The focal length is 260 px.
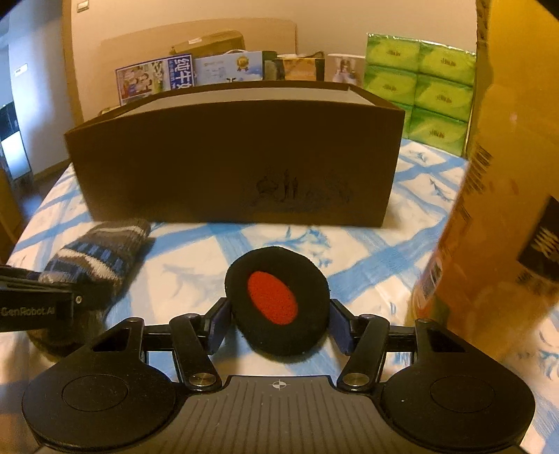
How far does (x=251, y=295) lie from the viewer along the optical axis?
154 millimetres

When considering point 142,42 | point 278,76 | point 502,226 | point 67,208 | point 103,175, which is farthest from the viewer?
point 142,42

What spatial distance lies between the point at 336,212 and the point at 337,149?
60 mm

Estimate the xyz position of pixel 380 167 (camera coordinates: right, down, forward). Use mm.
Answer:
(86, -62, 204)

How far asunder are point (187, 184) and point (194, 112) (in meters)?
0.070

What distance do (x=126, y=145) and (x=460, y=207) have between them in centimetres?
26.0

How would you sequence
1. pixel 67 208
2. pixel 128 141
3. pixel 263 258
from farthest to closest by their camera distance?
pixel 67 208 → pixel 128 141 → pixel 263 258

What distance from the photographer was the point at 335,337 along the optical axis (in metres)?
0.129

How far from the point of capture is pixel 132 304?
6.81 inches

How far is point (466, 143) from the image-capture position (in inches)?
16.55

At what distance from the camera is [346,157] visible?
20.2 cm

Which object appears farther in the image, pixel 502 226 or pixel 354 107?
pixel 354 107

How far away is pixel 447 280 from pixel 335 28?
169.7 centimetres

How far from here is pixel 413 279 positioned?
189 millimetres

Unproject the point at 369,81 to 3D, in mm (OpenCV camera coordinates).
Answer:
(212, -376, 507)

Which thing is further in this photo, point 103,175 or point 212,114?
point 103,175

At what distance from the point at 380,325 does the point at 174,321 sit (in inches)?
3.36

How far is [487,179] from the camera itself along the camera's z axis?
77mm

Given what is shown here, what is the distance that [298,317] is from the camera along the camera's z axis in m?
0.143

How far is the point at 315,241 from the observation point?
228mm

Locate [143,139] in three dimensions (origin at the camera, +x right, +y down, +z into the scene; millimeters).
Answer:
(-122, -90, 198)

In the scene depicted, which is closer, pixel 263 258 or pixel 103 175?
pixel 263 258

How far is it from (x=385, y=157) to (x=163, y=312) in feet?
0.695
